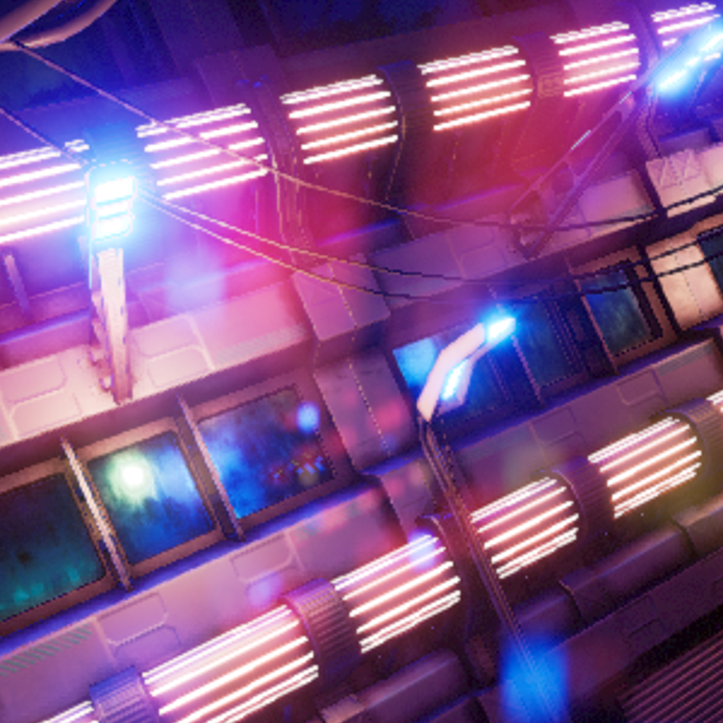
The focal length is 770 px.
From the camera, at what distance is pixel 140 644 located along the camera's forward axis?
6.64 m

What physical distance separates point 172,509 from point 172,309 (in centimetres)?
203

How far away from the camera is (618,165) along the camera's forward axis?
34.9 ft

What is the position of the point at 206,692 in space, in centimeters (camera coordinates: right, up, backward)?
(-132, -283, -619)

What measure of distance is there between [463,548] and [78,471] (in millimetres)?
3731

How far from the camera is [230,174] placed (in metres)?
7.93

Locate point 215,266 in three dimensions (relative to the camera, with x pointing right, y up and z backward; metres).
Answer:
(-1.57, 0.95, -8.49)

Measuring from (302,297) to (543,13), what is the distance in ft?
17.3

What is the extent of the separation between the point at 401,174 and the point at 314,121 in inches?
53.0

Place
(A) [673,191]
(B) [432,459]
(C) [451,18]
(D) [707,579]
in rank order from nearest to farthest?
(B) [432,459] → (D) [707,579] → (A) [673,191] → (C) [451,18]

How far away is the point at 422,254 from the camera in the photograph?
29.1 ft

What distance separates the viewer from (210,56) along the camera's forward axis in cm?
855

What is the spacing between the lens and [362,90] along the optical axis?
856cm

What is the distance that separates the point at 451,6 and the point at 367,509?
23.0ft

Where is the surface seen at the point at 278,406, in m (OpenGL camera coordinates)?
(-0.92, -0.55, -8.52)

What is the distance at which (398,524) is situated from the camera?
773 cm

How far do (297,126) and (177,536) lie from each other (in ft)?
14.2

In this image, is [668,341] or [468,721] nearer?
[468,721]

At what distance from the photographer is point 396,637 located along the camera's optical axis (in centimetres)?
743

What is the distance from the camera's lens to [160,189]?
761cm

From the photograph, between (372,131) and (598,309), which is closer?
(372,131)

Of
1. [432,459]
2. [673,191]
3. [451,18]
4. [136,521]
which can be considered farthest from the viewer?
[451,18]

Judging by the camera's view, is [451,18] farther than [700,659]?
Yes
